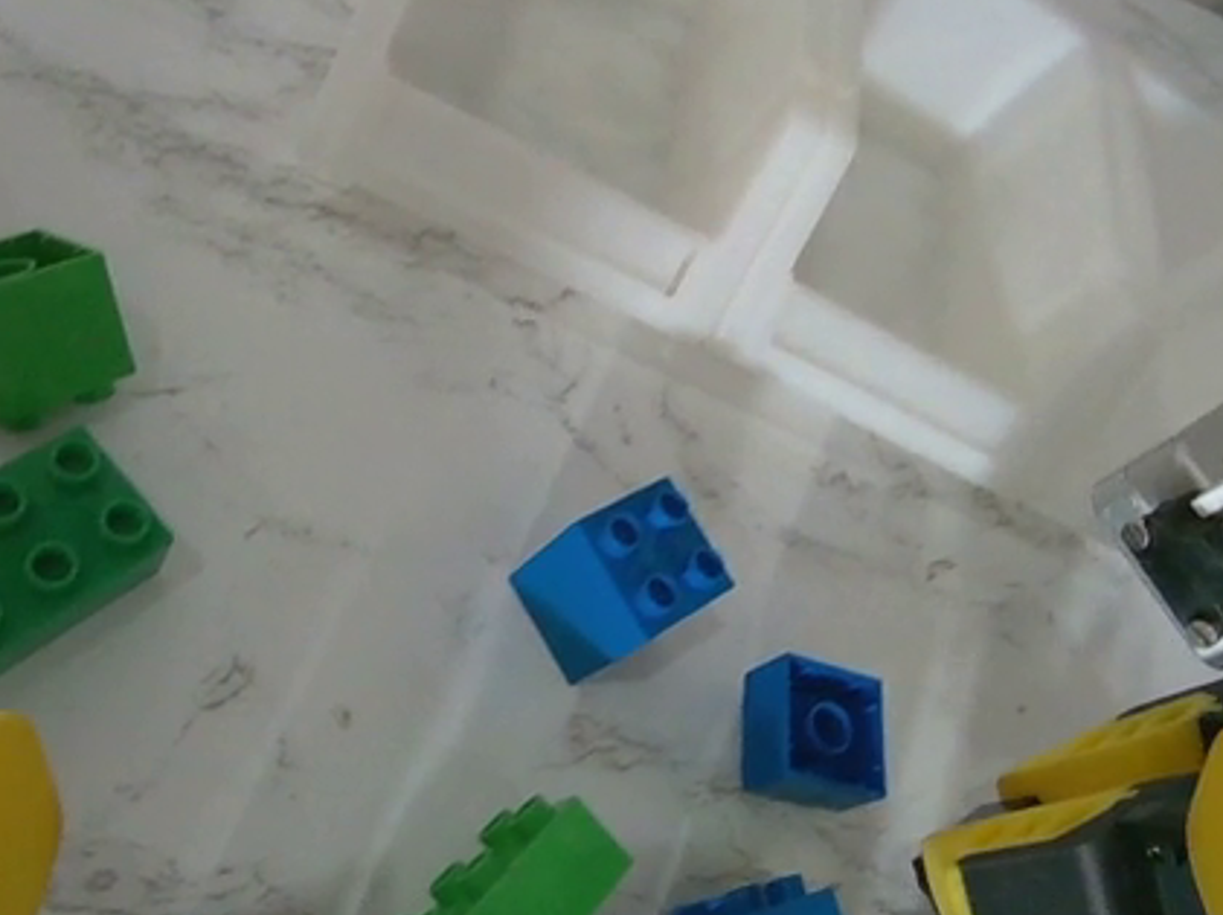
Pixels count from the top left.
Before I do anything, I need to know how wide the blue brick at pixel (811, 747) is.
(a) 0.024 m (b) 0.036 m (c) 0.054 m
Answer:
b
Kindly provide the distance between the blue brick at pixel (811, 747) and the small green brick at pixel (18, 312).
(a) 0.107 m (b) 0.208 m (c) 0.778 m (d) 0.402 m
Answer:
b
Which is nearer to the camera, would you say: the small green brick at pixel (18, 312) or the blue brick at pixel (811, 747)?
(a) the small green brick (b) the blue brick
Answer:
a
